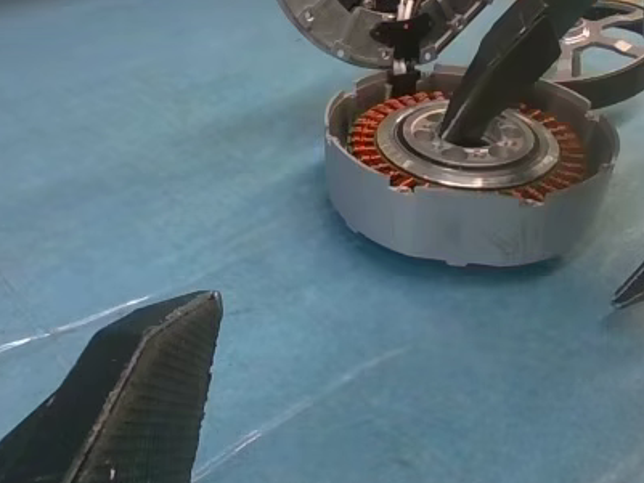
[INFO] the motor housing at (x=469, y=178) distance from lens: 7.3in
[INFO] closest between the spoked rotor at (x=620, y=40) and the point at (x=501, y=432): the point at (x=501, y=432)
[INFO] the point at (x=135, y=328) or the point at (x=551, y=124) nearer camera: the point at (x=135, y=328)
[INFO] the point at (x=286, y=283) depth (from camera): 7.5in
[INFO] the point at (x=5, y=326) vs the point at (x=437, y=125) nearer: the point at (x=5, y=326)
